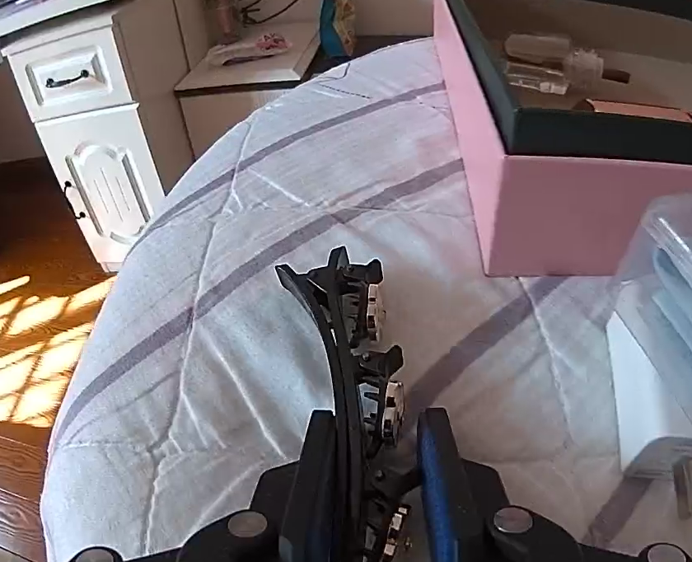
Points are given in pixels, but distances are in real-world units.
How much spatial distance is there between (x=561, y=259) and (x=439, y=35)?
0.194 meters

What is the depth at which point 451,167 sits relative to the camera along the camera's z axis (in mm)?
203

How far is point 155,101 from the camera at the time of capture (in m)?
0.973

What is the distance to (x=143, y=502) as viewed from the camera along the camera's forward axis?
111 millimetres

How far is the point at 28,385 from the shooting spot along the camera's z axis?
102.8 cm

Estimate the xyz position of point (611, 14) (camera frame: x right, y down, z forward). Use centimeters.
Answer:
(18.5, -19.2, 28.8)

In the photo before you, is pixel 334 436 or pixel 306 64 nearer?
pixel 334 436

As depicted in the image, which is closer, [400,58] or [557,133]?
[557,133]

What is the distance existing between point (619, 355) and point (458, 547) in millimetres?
81

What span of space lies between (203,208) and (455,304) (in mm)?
107

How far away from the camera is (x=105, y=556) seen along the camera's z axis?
0.067 metres

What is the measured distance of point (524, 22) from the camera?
0.989 ft

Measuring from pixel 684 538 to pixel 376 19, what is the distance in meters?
1.381

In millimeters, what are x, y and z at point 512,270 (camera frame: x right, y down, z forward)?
(54, -4, 158)

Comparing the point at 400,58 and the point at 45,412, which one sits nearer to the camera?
the point at 400,58

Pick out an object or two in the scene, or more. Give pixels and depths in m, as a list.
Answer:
- bed [236,246]: 0.175 m
- white desk [53,25]: 0.784 m
- black hair clip [359,403]: 0.113 m

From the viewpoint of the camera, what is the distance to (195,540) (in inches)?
2.82

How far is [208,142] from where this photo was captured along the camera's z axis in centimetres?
113.9
